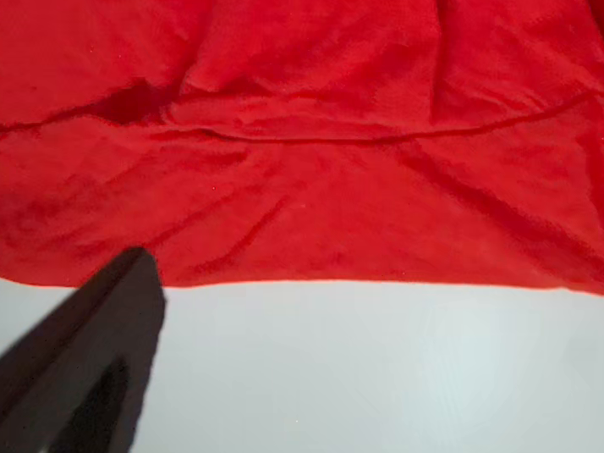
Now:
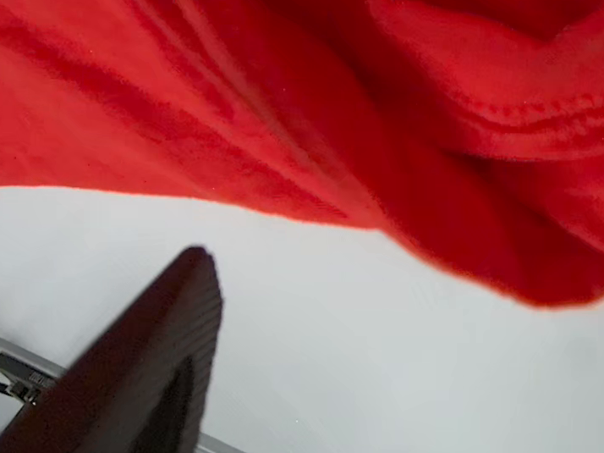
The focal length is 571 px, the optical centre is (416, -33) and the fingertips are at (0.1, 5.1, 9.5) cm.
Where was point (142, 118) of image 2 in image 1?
[511, 226]
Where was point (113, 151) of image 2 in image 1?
[453, 250]
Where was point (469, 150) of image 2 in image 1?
out of view
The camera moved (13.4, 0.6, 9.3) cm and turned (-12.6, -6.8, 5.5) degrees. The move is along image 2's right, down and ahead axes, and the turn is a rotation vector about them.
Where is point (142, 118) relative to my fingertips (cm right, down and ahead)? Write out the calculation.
In image 1: (511, 226)
Lens distortion: small
Corrected for the turn = (511, 226) rotated by (12.6, 6.8, -5.5) degrees = (591, 79)
Parallax in x = 591 - 142 = 449 px
Pixels from centre = 591 - 416 = 175 px
Depth = (focal length * move right - pixels from centre * move ahead) / parallax = (571 * 13.4 - 175 * 9.3) / 449 = (7651.4 - 1627.5) / 449 = 6023.9 / 449 = 13.4 cm
Right of the camera ≈ -6.4 cm
Down from the camera ≈ 3.3 cm
From the fingertips = (right, down, depth) - fingertips = (-6.4, 3.3, 13.4) - (0.1, 5.1, 9.5) = (-6.5, -1.8, 3.9) cm
Would the fingertips close on that exact spot? no
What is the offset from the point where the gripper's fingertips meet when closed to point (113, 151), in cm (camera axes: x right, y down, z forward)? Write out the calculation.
In image 1: (453, 250)
Lens distortion: small
Corrected for the turn = (453, 250) rotated by (12.6, 6.8, -5.5) degrees = (536, 103)
Parallax in x = 536 - 113 = 423 px
Pixels from centre = 536 - 416 = 120 px
Depth = (focal length * move right - pixels from centre * move ahead) / parallax = (571 * 13.4 - 120 * 9.3) / 423 = (7651.4 - 1116) / 423 = 6535.4 / 423 = 15.5 cm
Right of the camera ≈ -8.3 cm
Down from the camera ≈ 4.7 cm
From the fingertips = (right, down, depth) - fingertips = (-8.3, 4.7, 15.5) - (0.1, 5.1, 9.5) = (-8.4, -0.4, 6.0) cm
Would the fingertips close on that exact spot? no
